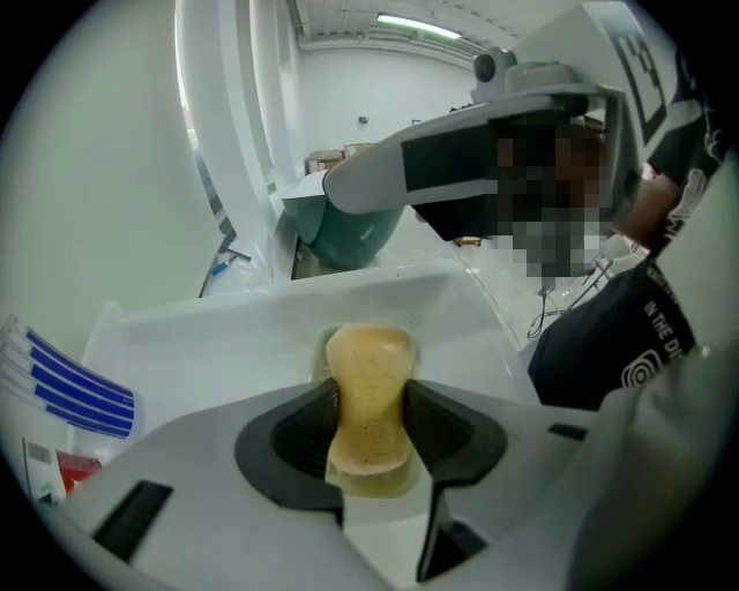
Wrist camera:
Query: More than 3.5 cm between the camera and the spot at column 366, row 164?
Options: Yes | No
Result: Yes
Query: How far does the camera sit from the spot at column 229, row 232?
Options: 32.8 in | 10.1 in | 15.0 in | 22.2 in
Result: 32.8 in
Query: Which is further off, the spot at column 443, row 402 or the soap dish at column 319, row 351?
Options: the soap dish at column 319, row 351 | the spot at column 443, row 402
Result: the soap dish at column 319, row 351
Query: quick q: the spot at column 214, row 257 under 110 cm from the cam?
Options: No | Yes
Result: Yes
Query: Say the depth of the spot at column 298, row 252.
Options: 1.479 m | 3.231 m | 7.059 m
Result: 1.479 m
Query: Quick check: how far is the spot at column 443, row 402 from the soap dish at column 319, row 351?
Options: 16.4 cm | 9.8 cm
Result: 9.8 cm
